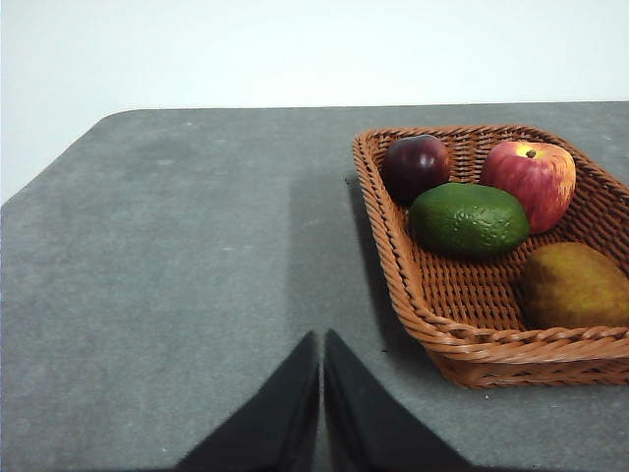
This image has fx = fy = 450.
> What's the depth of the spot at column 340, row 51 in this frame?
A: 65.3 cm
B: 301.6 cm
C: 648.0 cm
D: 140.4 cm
A
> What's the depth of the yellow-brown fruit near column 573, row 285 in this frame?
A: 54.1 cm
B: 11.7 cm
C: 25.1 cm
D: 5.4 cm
C
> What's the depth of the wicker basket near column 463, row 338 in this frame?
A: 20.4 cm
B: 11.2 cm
A
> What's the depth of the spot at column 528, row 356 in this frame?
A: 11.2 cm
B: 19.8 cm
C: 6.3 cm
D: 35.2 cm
B
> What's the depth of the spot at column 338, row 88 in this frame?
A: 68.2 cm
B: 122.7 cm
A
